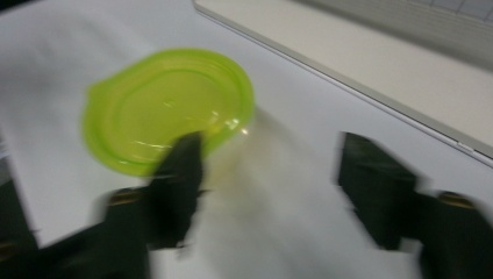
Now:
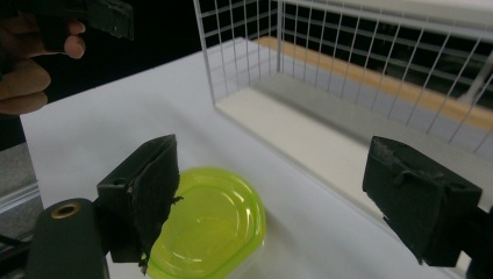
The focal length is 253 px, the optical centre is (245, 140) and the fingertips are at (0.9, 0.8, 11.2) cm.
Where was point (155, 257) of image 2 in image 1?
[111, 144]
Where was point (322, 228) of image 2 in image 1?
[331, 125]
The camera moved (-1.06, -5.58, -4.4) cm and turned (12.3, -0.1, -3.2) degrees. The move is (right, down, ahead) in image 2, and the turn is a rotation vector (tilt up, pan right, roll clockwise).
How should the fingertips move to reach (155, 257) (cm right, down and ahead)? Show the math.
In image 1: (111, 144)
Lens distortion: small
Corrected for the turn = (111, 144) rotated by (-12.3, 0.1, 3.2) degrees = (107, 192)
Shift in y = 192 - 257 = -65 px
Pixels from centre = 192 - 140 = 52 px
Depth = (focal length * move down - pixels from centre * move ahead) / shift = (253 * (-5.58) - 52 * (-4.4)) / (-65) = (-1411.74 - (-228.8)) / (-65) = -1182.94 / (-65) = 18.2 cm
Right of the camera = (x - centre x) * depth / focal length = (155 - 245) * 18.2 / 253 = -6.5 cm
Down from the camera = (y - centre y) * depth / focal length = (257 - 140) * 18.2 / 253 = 8.4 cm
Offset = (right, down, depth) - fingertips = (-6.5, 8.4, 18.2) - (0.9, 0.8, 11.2) = (-7.4, 7.6, 7.0) cm
Would closing now pinch that exact spot? no
